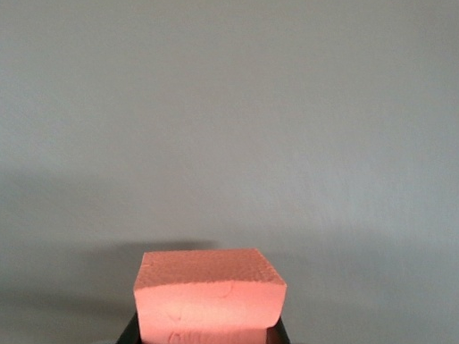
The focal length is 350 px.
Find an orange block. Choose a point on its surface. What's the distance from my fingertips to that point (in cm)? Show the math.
Where the fingertips would meet: at (208, 338), depth ≈ 16.4 cm
Orange block: at (208, 304), depth ≈ 13.2 cm
Ahead = object depth - fingertip depth = 13.2 - 16.4 = -3.2 cm
Right of the fingertips ≈ 0.2 cm
Down from the fingertips ≈ -2.5 cm
Straight-line distance = √(ahead² + right² + down²) = √((-3.2)² + 0.2² + (-2.5)²) = 4.1 cm
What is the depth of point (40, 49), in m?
0.201
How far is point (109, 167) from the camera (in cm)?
21.1
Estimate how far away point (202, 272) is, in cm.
14.3
